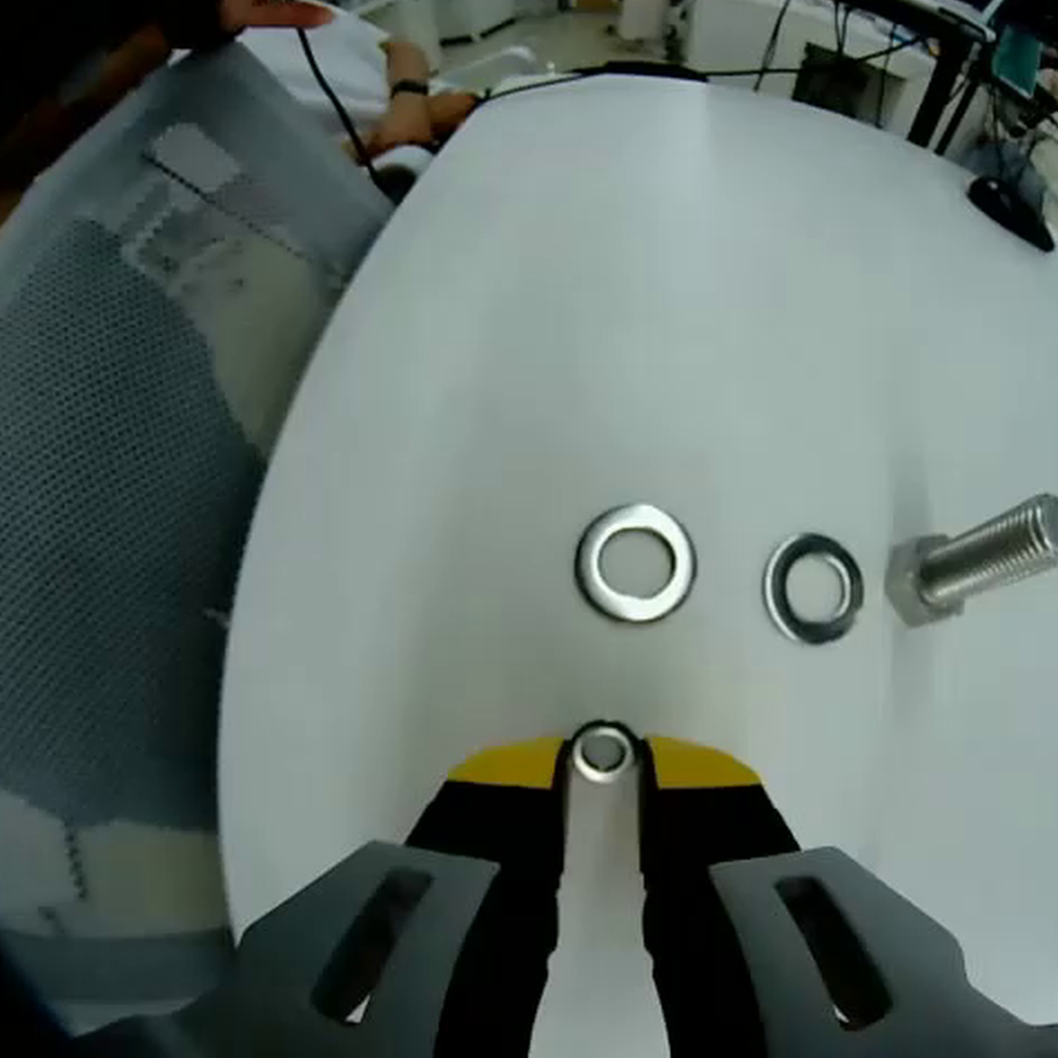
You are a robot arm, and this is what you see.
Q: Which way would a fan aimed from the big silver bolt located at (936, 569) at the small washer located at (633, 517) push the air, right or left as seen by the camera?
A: left
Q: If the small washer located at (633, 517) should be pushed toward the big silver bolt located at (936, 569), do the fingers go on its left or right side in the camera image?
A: left
